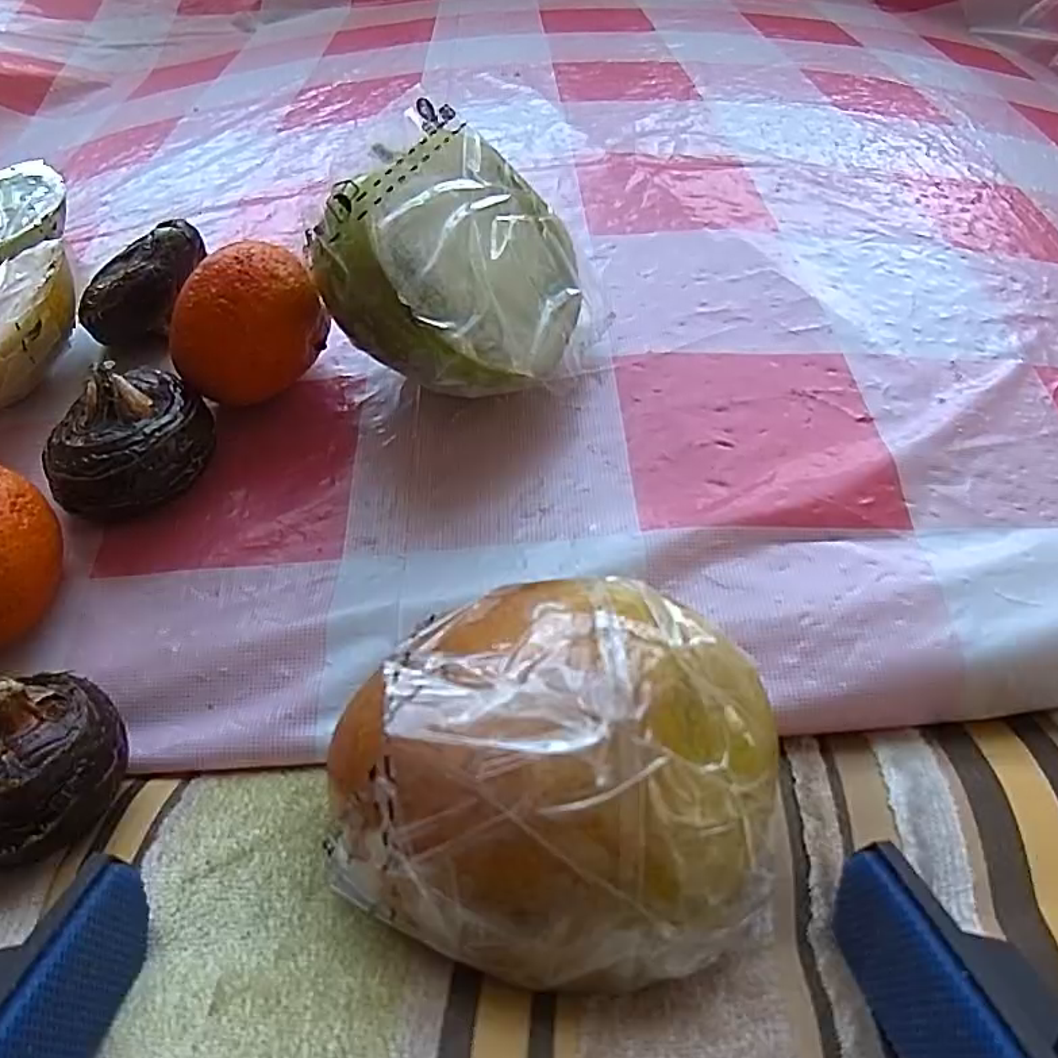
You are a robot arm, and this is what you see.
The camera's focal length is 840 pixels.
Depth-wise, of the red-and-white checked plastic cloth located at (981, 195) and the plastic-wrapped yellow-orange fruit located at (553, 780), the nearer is the plastic-wrapped yellow-orange fruit.
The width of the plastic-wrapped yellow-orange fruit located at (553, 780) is 5.5 cm.
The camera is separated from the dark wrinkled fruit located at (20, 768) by 11.3 cm.
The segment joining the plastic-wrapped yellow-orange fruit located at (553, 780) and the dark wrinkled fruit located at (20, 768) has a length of 8.3 cm.
